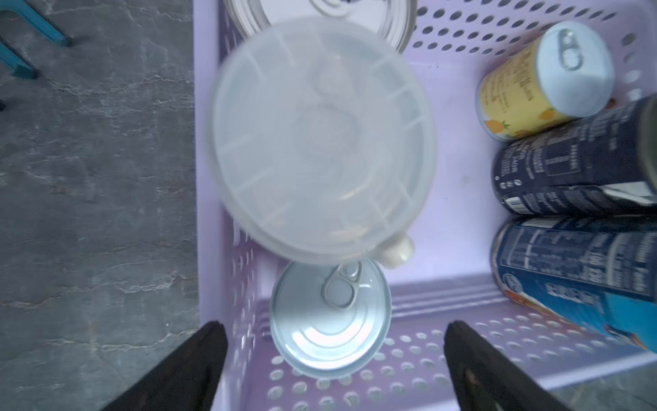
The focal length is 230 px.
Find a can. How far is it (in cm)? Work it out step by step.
Position in the image: (553, 84)
Endpoints: (530, 44), (557, 124)
Size in pixels = √((557 - 530)² + (124 - 44)²) = 84 px
Physical size ≈ 6.5 cm
Distance from the camera = focal length × physical size / size in pixels = 230 × 6.5 / 84 = 17.8 cm
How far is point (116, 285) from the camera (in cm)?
17.5
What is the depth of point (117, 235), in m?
0.18
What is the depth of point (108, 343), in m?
0.17
